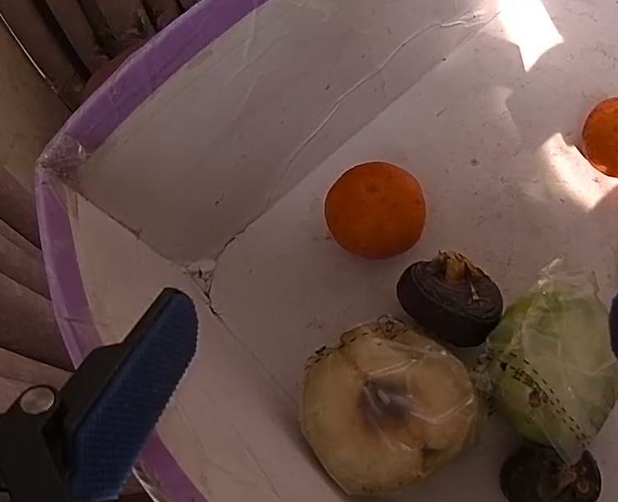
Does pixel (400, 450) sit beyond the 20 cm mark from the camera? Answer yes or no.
no

